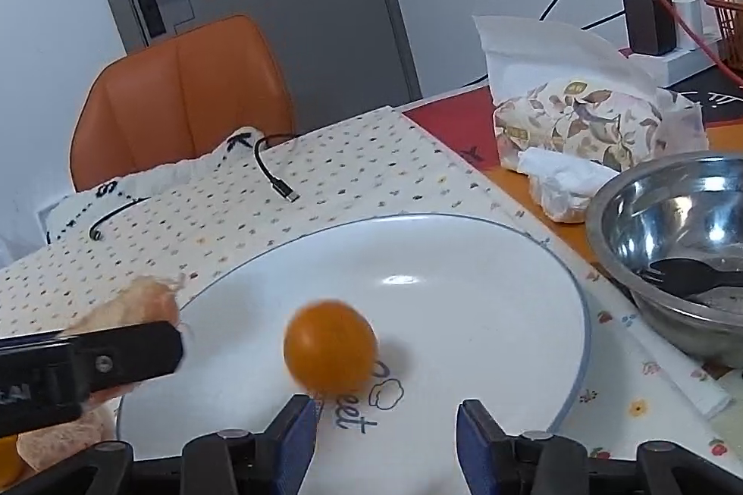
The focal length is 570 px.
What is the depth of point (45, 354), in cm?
11.7
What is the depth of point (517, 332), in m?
0.241
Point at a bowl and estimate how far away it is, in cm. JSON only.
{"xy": [723, 210], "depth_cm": 25.0}
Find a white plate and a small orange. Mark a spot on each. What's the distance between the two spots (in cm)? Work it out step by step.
White plate: at (471, 309), depth ≈ 26.8 cm
Small orange: at (327, 340), depth ≈ 22.7 cm
Offset in the image plane ≈ 6.5 cm
Depth offset = 26.8 - 22.7 = 4.1 cm
Distance = sqrt(offset in the image plane^2 + depth offset^2) = sqrt(6.5^2 + 4.1^2) = 7.7 cm
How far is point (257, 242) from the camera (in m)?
0.427
